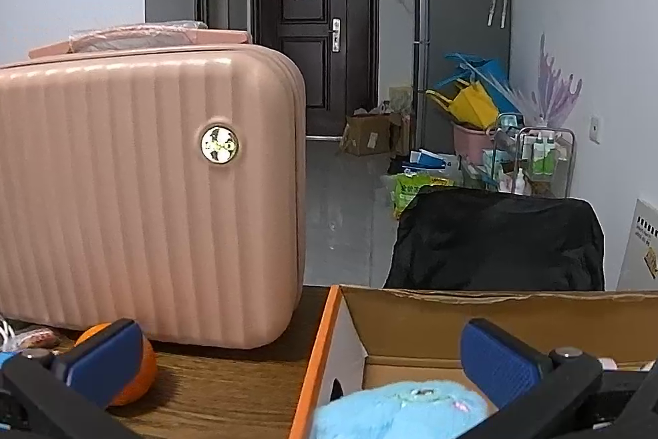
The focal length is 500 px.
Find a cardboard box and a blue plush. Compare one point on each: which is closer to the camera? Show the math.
Cardboard box: pixel (367, 135), depth ~ 414.2 cm
Blue plush: pixel (404, 421), depth ~ 20.5 cm
Depths: 20.5 < 414.2
Closer: blue plush
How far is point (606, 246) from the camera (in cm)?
146.6
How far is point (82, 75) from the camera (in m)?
0.32
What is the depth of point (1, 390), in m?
0.08
